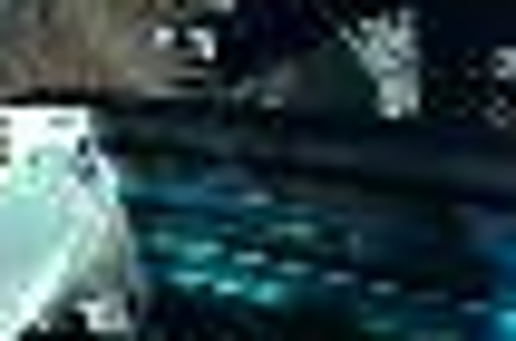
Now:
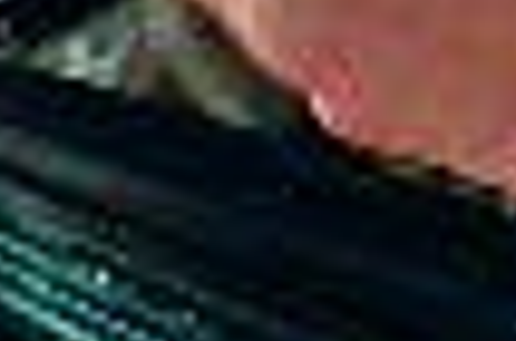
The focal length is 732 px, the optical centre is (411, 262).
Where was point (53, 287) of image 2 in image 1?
[251, 254]
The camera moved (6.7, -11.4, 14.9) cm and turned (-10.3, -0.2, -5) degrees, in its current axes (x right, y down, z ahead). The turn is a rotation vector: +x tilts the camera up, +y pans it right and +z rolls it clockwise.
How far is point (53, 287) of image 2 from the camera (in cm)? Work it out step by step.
In image 1: (251, 254)
Lens distortion: too large to triangulate
Depth by eye ≈ 32.5 cm
